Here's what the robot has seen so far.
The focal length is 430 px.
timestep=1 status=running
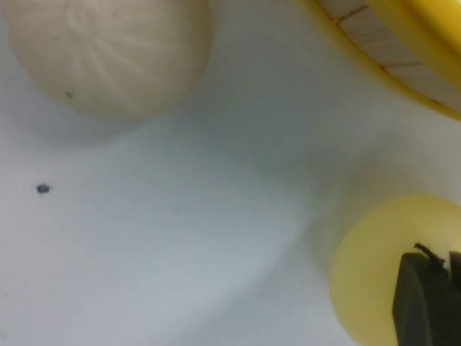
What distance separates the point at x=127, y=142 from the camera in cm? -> 14.5
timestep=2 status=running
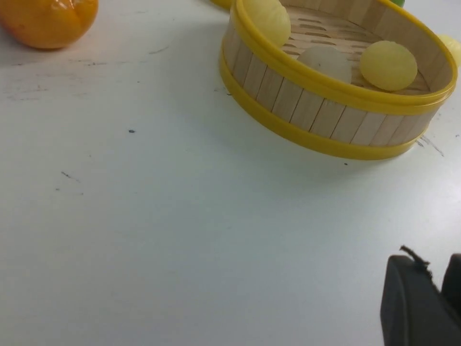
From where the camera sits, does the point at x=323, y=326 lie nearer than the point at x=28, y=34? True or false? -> true
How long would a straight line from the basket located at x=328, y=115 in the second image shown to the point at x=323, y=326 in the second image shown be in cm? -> 16.7
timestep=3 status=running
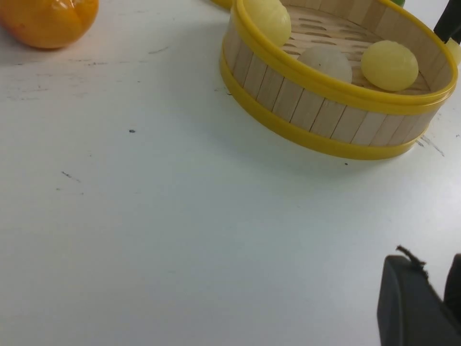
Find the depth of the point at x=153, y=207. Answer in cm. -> 29.2
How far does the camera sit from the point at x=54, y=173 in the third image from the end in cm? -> 14.9
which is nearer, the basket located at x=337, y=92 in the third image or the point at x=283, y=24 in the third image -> basket located at x=337, y=92 in the third image
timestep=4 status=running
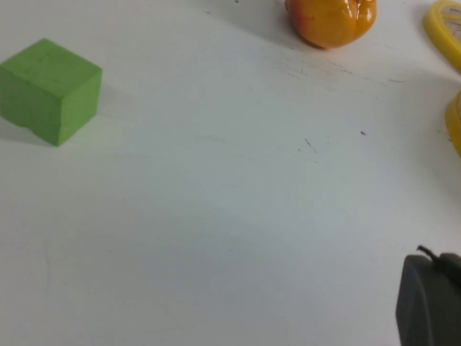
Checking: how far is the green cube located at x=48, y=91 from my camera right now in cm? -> 21.6
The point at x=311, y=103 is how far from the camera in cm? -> 35.2
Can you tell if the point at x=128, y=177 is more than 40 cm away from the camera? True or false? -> false
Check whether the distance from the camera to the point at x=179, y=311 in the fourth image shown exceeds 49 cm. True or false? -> false
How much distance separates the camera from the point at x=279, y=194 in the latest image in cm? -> 27.1
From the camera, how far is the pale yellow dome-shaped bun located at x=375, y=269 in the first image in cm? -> 14.3
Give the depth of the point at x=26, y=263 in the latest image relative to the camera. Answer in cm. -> 19.4
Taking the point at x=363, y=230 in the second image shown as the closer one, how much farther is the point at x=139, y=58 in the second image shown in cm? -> 8.4
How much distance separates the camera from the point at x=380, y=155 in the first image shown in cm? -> 14.4
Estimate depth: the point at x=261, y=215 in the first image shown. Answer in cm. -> 15.1
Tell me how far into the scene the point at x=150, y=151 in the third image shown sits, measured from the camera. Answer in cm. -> 32.7
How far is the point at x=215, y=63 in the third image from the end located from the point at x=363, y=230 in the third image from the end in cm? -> 21.9
